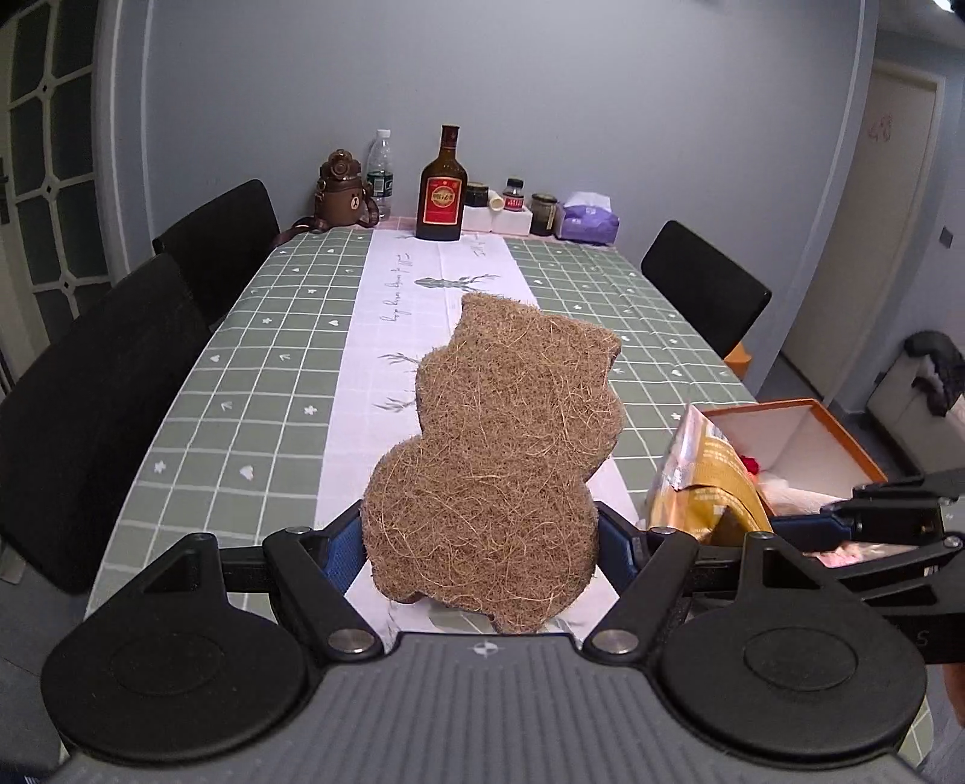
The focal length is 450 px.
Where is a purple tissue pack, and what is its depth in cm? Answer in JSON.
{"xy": [588, 219], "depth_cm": 102.4}
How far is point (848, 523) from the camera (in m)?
0.14
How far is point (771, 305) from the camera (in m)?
1.36
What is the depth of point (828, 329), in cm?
204.3
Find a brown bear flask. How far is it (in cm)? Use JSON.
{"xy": [341, 192], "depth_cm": 88.4}
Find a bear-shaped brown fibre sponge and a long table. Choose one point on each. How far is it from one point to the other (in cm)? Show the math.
Bear-shaped brown fibre sponge: pixel (501, 459), depth ≈ 13.8 cm
Long table: pixel (254, 385), depth ≈ 46.9 cm
Offset in the image plane ≈ 27.3 cm
Depth offset = 46.9 − 13.8 = 33.1 cm
Straight-line distance = √(offset in the image plane² + depth offset²) = √(27.3² + 33.1²) = 42.9 cm
